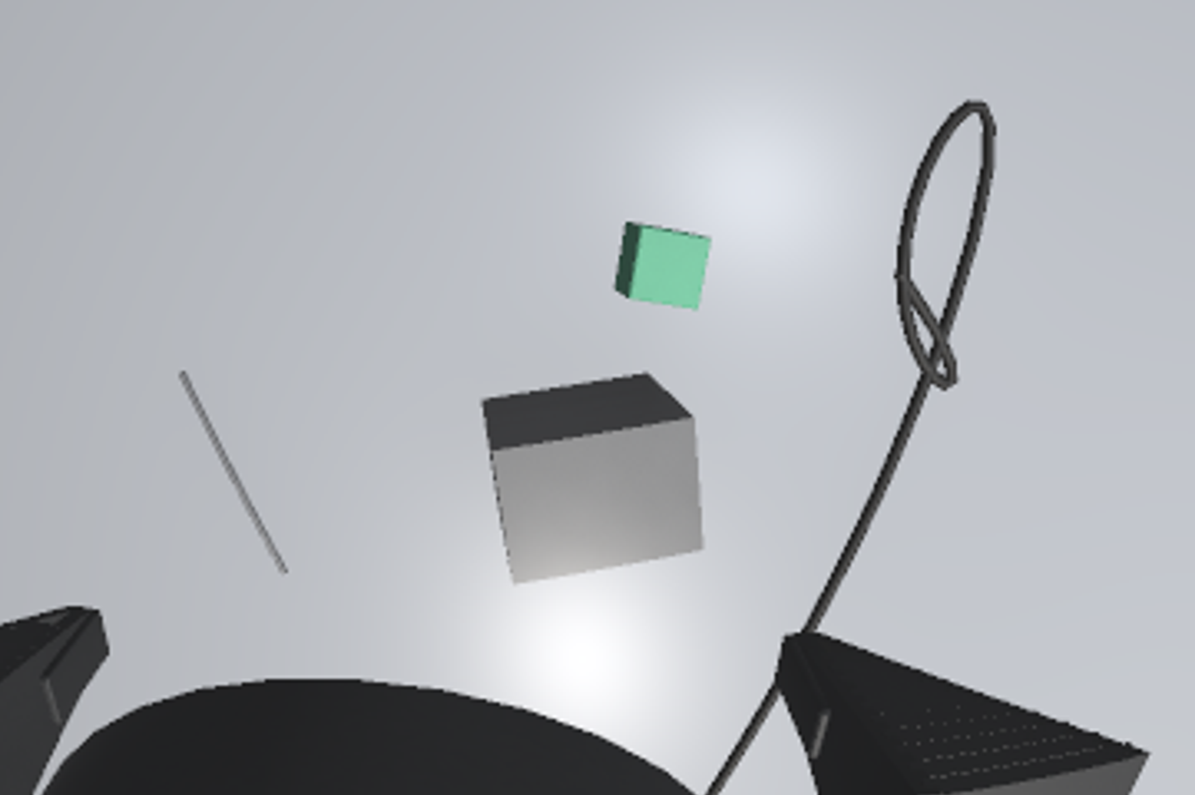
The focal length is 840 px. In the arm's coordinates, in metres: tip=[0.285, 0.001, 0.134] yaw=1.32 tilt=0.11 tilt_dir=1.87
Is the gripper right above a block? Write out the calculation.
Block: at (594, 475)
Where the gripper would land: (432, 365)
Error right in the picture ≈ 0.047 m
Error up in the picture ≈ -0.020 m
Picture right, in the arm's axes = (cos(yaw), sin(yaw)) = (cos(1.32), sin(1.32)) = (0.248, 0.969)
Picture up, in the arm's axes = (-sin(yaw), cos(yaw)) = (-0.969, 0.248)
Move = error right · picture right + error up · picture up = 0.047 · (0.248, 0.969) + (-0.020) · (-0.969, 0.248) = (0.031, 0.041) m
Goal = tip + move = (0.285, 0.001) + (0.031, 0.041) = (0.316, 0.042) m
Distance to move = √(0.031² + 0.041²) = 0.051 m
Lined up (within 0.02 m)? 0.051 ≥ 0.02, so no
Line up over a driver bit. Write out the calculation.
Driver bit: at (230, 468)
Where the gripper would land: (432, 365)
Error right in the picture ≈ -0.073 m
Error up in the picture ≈ -0.037 m
Picture right, in the arm's axes = (cos(yaw), sin(yaw)) = (cos(1.32), sin(1.32)) = (0.248, 0.969)
Picture up, in the arm's axes = (-sin(yaw), cos(yaw)) = (-0.969, 0.248)
Move = error right · picture right + error up · picture up = -0.073 · (0.248, 0.969) + (-0.037) · (-0.969, 0.248) = (0.018, -0.080) m
Goal = tip + move = (0.285, 0.001) + (0.018, -0.080) = (0.303, -0.079) m
Distance to move = √(0.018² + (-0.080)²) = 0.082 m
Lined up to begin with (within 0.02 m)? 0.082 ≥ 0.02, so no
